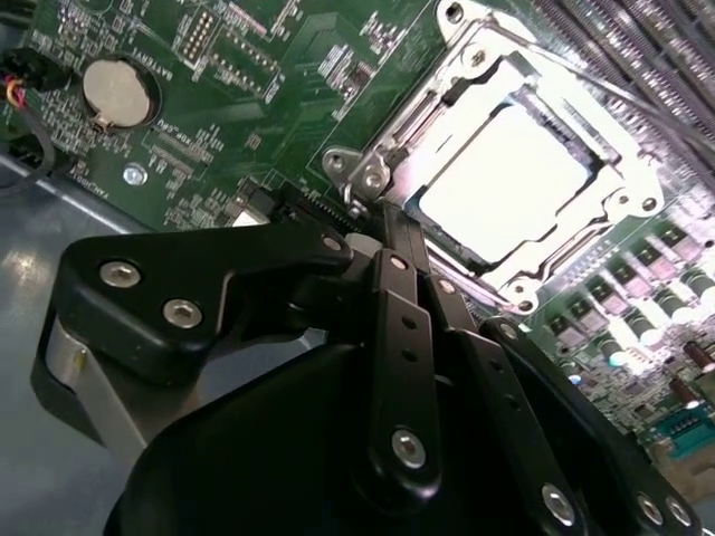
From this photo, how wide is the pale silver square cpu? -> 4.4 centimetres
Please report the distance between the lens and the pale silver square cpu. -> Looks like 14.4 centimetres.
